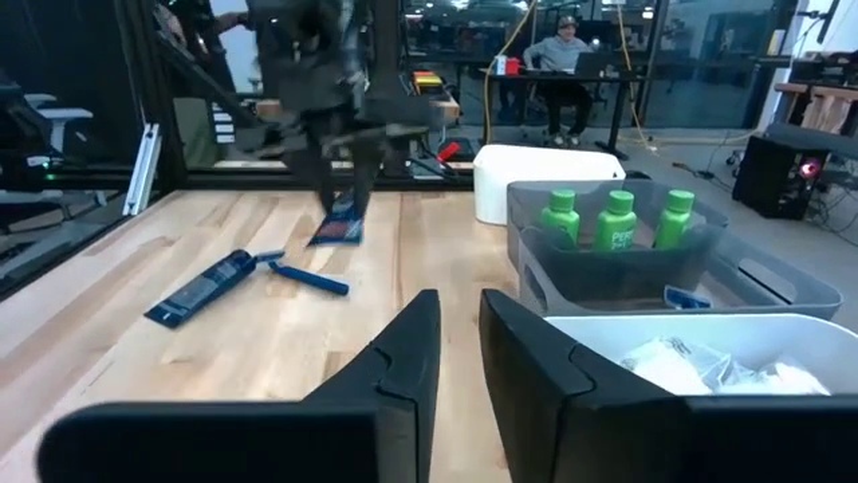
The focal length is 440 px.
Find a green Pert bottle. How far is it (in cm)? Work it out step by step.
Pixel: (561, 216)
Endpoints: (542, 218), (578, 218)
Size in the image = 578 − 542 = 36 px
Real size ≈ 3.4 cm
Distance from the camera = focal length × real size ÷ size in the image = 440 × 3.4 ÷ 36 = 41.6 cm
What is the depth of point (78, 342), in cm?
35.7
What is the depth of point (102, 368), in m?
0.33
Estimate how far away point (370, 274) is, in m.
0.47
